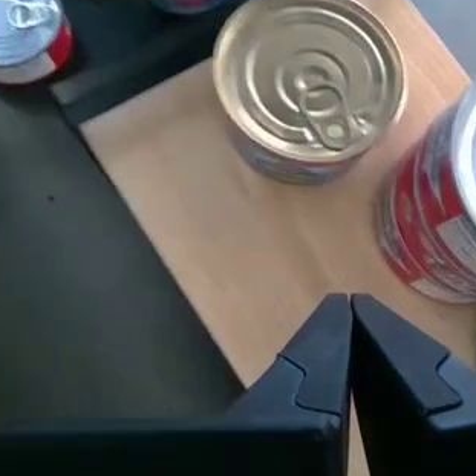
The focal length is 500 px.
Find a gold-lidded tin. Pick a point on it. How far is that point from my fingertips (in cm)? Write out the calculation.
Where the fingertips would meet: pixel (354, 312), depth ~ 10.9 cm
Gold-lidded tin: pixel (309, 77), depth ~ 22.0 cm
Ahead = object depth - fingertip depth = 22.0 - 10.9 = 11.1 cm
Right of the fingertips ~ -0.9 cm
Down from the fingertips ~ -8.5 cm
Distance = sqrt(ahead**2 + right**2 + down**2) = sqrt(11.1**2 + (-0.9)**2 + (-8.5)**2) = 14.0 cm
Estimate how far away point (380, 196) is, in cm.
26.2
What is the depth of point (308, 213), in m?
0.259
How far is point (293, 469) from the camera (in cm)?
3.4
